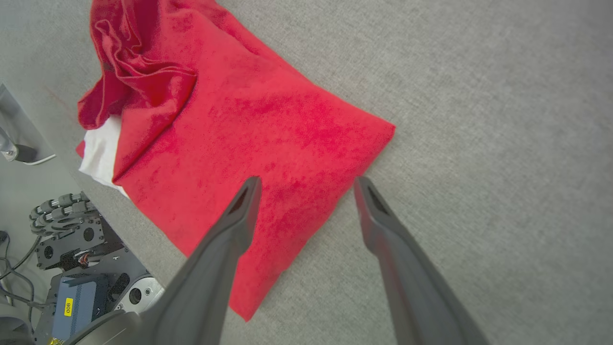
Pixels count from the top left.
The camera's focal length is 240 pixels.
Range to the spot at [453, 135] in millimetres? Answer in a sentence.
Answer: That's 152 mm.
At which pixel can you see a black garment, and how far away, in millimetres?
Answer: This image doesn't seem to have a black garment in it.
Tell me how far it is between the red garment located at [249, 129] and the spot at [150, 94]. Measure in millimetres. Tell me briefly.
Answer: Close to 71 mm.
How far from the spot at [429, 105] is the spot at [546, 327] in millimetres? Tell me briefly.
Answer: Somewhere around 157 mm.
